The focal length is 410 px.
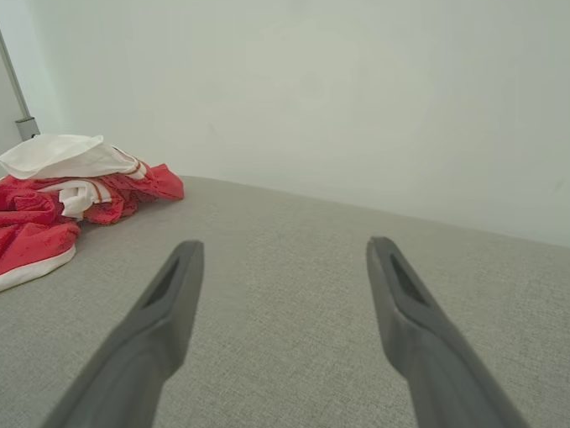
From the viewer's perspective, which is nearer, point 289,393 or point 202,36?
point 289,393

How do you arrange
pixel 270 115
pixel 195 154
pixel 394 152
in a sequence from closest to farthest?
1. pixel 394 152
2. pixel 270 115
3. pixel 195 154

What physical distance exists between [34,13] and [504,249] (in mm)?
1143

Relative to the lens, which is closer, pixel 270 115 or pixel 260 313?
pixel 260 313

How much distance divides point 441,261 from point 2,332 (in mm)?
379

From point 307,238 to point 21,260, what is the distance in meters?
0.278

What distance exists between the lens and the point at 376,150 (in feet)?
2.066

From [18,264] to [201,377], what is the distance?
9.64 inches

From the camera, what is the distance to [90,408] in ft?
0.216

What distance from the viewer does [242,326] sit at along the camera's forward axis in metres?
0.307

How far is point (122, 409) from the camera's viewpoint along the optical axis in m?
0.069

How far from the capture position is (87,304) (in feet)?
1.171

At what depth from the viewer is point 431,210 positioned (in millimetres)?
621

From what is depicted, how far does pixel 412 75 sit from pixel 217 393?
473mm

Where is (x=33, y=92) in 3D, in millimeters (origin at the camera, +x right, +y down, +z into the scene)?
(-651, -315, 1065)

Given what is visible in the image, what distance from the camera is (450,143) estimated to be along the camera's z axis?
1.849 ft

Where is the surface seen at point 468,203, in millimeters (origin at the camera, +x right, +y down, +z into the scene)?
(265, -15, 584)

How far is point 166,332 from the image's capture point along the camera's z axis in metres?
0.085

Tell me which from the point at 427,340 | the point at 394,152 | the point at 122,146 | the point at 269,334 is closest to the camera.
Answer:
the point at 427,340

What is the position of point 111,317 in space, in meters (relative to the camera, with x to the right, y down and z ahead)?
(-0.140, 0.084, 0.337)

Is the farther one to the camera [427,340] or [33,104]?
[33,104]

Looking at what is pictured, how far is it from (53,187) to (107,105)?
593 millimetres

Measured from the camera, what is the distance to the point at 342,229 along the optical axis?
0.428 meters
